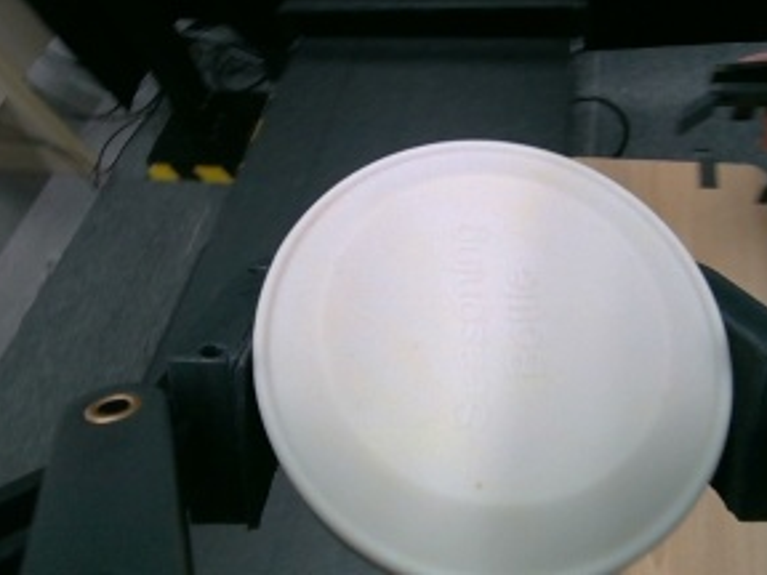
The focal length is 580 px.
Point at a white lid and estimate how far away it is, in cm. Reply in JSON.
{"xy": [491, 358], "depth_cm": 7.6}
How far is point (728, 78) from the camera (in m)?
0.616
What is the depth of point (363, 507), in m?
0.069
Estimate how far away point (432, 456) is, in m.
0.072
